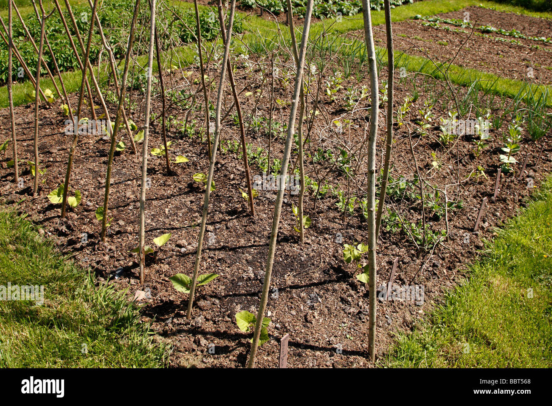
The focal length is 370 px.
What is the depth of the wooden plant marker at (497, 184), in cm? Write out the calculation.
Edges: (500, 168), (494, 201)
Real size across the line of sight ≈ 31.7 cm
Size in pixels = √((500 − 494)² + (201 − 168)²) = 34 px
Depth = focal length × real size ÷ size in pixels = 370 × 31.7 ÷ 34 = 345.0 cm
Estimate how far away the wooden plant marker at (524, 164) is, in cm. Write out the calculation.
Edges: (528, 153), (519, 179)
Real size across the line of sight ≈ 27.2 cm
Size in pixels = √((528 − 519)² + (179 − 153)²) = 28 px
Depth = focal length × real size ÷ size in pixels = 370 × 27.2 ÷ 28 = 359.4 cm
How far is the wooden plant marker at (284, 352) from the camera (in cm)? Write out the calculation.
Edges: (285, 334), (282, 368)
Real size across the line of sight ≈ 16.4 cm
Size in pixels = √((285 − 282)² + (368 − 334)²) = 34 px
Depth = focal length × real size ÷ size in pixels = 370 × 16.4 ÷ 34 = 178.5 cm
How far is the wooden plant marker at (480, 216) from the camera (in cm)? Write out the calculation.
Edges: (486, 197), (474, 231)
Real size across the line of sight ≈ 30.0 cm
Size in pixels = √((486 − 474)² + (231 − 197)²) = 36 px
Depth = focal length × real size ÷ size in pixels = 370 × 30.0 ÷ 36 = 308.3 cm
